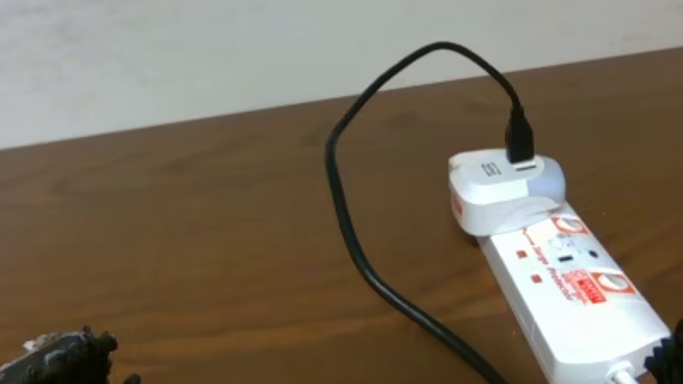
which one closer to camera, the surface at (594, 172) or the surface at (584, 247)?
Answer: surface at (584, 247)
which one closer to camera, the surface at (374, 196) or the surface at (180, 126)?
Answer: surface at (374, 196)
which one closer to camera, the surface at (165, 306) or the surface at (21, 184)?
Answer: surface at (165, 306)
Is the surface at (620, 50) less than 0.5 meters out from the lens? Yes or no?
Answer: No.
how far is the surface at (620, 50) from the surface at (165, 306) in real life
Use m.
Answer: 0.559
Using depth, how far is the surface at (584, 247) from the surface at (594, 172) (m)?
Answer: 0.130
